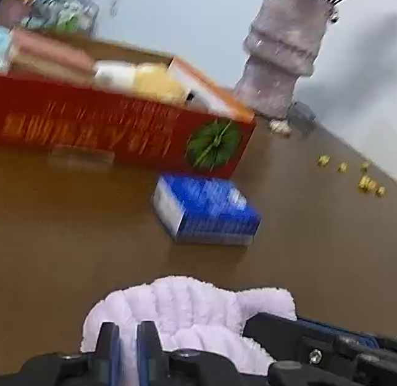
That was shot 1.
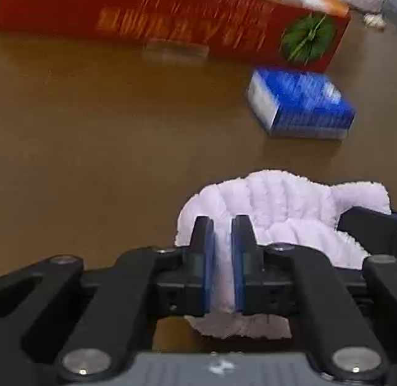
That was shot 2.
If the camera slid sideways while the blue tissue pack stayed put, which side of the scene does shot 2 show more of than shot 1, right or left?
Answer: left
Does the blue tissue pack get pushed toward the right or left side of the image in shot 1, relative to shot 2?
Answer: left
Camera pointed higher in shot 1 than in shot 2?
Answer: yes
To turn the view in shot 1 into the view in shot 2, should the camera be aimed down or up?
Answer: down
